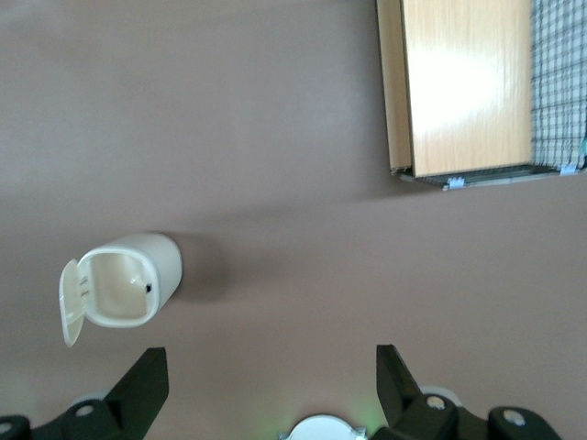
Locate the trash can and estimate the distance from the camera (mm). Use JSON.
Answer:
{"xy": [130, 280], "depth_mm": 579}

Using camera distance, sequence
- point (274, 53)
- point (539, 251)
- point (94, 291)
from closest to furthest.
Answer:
1. point (94, 291)
2. point (274, 53)
3. point (539, 251)

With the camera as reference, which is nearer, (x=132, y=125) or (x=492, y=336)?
(x=132, y=125)

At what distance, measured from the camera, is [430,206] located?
64.7cm

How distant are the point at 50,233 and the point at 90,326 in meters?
0.210

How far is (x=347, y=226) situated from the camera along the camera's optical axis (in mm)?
664

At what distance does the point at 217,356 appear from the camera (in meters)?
0.735

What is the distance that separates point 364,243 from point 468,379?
1.185 ft

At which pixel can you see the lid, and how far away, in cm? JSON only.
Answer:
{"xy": [69, 303], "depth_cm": 52.4}

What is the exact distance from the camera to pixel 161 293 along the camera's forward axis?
1.909ft

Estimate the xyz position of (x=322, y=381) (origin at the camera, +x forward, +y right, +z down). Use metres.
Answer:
(0.734, 0.052, 0.337)

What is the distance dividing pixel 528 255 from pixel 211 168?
24.14 inches

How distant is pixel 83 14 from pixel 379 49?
522 millimetres

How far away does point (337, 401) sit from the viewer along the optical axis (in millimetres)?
741

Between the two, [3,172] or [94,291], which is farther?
[3,172]

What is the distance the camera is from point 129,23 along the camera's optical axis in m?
0.614

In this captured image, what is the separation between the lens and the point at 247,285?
27.51 inches

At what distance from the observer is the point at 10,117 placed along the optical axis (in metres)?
0.658

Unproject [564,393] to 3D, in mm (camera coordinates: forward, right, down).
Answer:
(709, 540, 351)
